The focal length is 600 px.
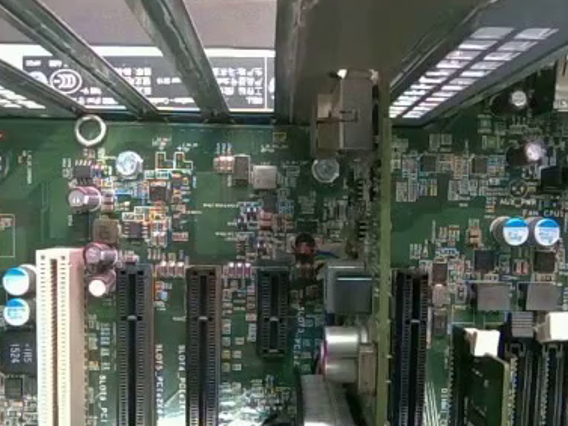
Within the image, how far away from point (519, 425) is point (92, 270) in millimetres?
137

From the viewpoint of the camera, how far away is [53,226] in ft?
0.579

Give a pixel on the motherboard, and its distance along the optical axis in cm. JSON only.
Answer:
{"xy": [219, 220], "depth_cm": 17.8}

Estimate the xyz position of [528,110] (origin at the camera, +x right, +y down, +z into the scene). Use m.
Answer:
(0.073, -0.030, 0.178)

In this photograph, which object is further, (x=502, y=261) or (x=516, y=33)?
(x=502, y=261)

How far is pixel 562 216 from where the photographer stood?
18.0cm

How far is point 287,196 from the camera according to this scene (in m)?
0.179

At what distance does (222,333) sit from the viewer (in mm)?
178

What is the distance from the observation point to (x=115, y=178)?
0.177m

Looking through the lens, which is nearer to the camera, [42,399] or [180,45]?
[180,45]

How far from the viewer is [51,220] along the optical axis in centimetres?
17.7

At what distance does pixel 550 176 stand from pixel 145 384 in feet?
0.444

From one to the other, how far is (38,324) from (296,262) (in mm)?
75

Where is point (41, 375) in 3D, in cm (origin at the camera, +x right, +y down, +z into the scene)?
(-6.8, 4.6, 16.4)

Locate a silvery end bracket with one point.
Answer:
[342, 115]

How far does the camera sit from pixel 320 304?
0.178 m

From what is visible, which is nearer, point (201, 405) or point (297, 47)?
point (297, 47)

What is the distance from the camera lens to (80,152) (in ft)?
0.581

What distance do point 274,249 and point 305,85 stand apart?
0.207ft
